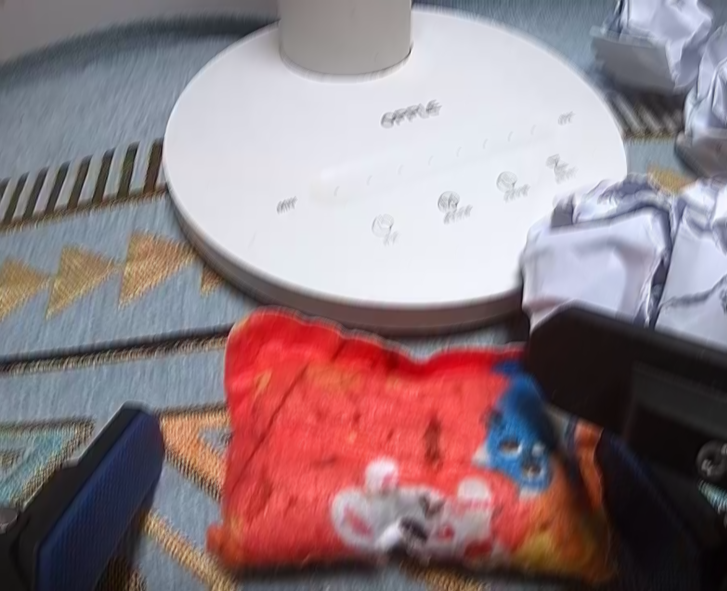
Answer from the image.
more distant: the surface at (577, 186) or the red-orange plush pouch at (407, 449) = The surface at (577, 186)
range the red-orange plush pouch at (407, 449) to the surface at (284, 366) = 1.2 inches
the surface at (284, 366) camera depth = 4.1 inches
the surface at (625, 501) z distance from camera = 3.2 inches
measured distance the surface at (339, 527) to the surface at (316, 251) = 2.6 inches
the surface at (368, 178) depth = 5.4 inches
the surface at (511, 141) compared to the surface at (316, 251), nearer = The surface at (316, 251)
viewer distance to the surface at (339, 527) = 3.3 inches
